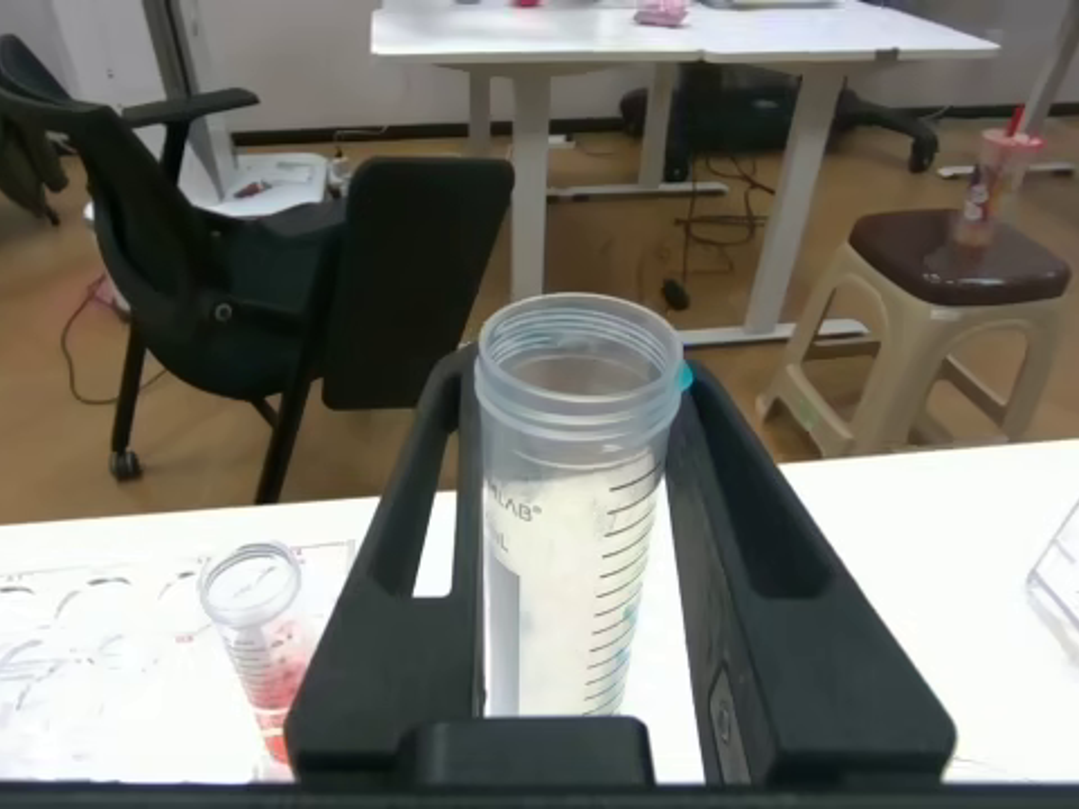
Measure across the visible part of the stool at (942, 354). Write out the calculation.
Real span ≈ 43.0 cm
Endpoints: (814, 290), (1037, 401)
Span in the image = √((1037 - 814)² + (401 - 290)²) = 249 px
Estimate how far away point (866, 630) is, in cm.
7.9
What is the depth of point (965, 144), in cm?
306.8
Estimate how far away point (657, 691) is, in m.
0.322
